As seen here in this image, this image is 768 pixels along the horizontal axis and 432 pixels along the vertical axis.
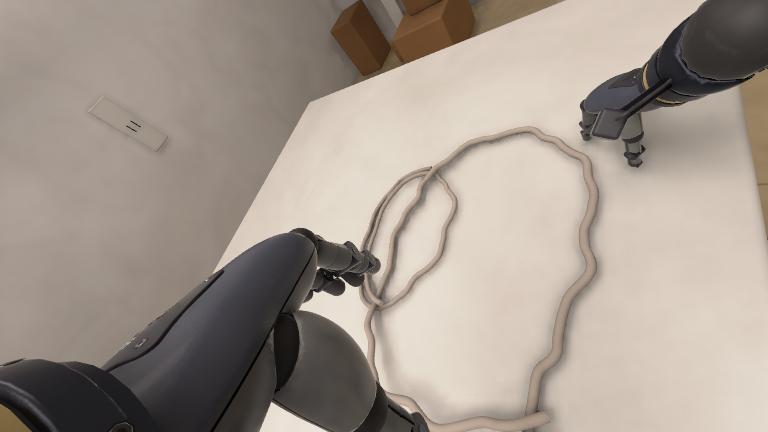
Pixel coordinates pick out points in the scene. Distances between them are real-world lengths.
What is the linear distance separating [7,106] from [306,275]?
2.123 metres

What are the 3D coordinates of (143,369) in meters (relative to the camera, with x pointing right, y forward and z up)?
(-0.054, 0.065, -0.035)

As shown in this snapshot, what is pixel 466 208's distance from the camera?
54.7 cm

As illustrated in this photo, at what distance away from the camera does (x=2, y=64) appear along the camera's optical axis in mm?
1295

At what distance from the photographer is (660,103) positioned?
303 mm

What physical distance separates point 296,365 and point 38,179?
2090mm

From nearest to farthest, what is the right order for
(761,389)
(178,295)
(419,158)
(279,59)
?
(761,389)
(419,158)
(178,295)
(279,59)

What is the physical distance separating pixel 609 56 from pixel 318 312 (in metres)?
0.763

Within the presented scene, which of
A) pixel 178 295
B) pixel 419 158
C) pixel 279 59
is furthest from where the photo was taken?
pixel 279 59

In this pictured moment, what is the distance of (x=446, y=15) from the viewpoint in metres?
1.861

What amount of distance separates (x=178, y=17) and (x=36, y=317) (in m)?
1.816

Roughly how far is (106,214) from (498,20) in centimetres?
275.4

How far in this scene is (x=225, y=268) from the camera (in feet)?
0.354

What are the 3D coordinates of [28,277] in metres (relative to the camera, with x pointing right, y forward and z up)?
(-1.678, 1.360, -0.290)

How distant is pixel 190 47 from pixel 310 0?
4.016ft

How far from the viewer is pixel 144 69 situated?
5.498 ft

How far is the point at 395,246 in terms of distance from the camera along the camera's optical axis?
1.972 ft

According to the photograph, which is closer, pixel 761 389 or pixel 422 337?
pixel 761 389

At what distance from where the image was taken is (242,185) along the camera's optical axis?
6.930ft

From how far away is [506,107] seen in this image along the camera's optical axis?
0.617 meters

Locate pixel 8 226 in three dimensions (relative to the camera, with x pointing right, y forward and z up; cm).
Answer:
(-171.2, 131.4, -4.8)

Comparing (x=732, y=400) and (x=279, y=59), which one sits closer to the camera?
(x=732, y=400)

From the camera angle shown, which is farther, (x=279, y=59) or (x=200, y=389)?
(x=279, y=59)
